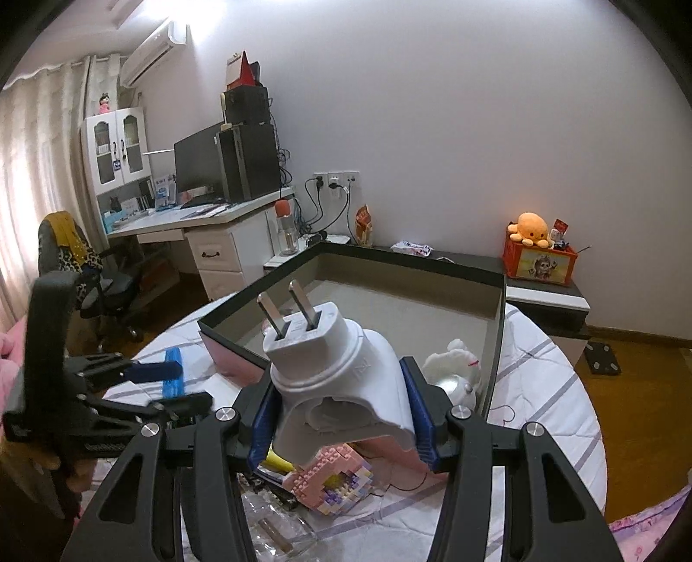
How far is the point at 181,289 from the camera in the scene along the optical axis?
82.50 inches

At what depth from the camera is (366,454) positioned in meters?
0.180

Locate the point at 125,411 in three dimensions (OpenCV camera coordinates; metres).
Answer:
(-0.137, 0.073, 0.116)

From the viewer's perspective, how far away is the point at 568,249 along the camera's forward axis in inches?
32.89

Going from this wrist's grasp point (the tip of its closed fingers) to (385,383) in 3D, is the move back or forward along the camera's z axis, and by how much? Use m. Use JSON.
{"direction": "back", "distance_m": 0.040}

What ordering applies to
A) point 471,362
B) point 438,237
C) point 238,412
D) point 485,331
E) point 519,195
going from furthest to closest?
point 438,237, point 519,195, point 485,331, point 471,362, point 238,412

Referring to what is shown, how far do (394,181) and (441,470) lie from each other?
127.2cm

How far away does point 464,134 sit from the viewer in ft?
3.029

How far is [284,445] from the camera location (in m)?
0.092

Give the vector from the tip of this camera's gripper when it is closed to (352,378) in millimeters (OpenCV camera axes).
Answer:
(3, -10, -45)

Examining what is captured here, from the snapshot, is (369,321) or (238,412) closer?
(238,412)

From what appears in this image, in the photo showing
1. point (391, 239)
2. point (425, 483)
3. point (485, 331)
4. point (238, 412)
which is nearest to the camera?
point (238, 412)

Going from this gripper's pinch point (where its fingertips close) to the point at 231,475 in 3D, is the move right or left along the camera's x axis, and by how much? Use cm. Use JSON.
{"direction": "left", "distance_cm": 2.9}

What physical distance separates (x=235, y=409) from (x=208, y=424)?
0.011 m

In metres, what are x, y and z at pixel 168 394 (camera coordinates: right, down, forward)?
(-0.177, 0.101, 0.219)

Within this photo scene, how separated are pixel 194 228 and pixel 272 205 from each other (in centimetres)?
38.9

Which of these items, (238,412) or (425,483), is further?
(425,483)

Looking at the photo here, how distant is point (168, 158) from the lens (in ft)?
5.164

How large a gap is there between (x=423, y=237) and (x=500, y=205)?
0.424 meters

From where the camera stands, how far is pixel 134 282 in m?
1.465

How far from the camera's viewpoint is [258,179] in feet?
3.716

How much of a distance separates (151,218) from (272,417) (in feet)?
6.384

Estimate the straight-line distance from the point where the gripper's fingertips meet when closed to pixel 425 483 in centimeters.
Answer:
11.7

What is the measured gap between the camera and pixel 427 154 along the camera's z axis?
1.038 metres

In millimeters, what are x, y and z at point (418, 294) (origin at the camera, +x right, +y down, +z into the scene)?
(105, -3, 348)

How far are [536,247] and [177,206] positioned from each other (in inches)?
86.28

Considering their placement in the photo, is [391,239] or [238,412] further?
[391,239]
